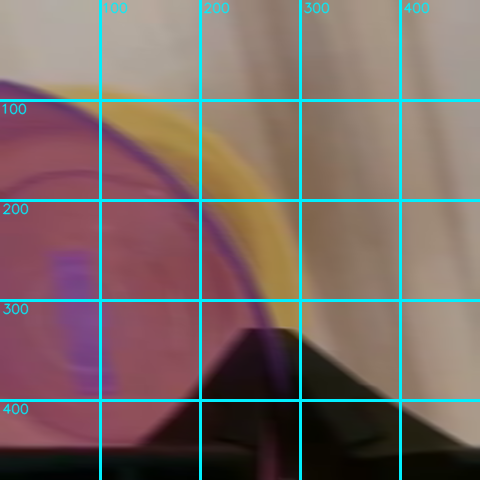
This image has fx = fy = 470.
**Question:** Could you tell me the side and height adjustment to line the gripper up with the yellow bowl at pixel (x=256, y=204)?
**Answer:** left by 0.2 cm, then up by 1.9 cm

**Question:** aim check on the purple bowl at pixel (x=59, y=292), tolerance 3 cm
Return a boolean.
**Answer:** false

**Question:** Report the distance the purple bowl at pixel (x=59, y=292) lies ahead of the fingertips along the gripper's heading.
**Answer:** 3.4 cm

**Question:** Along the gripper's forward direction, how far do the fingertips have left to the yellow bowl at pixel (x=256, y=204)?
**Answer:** 6.0 cm

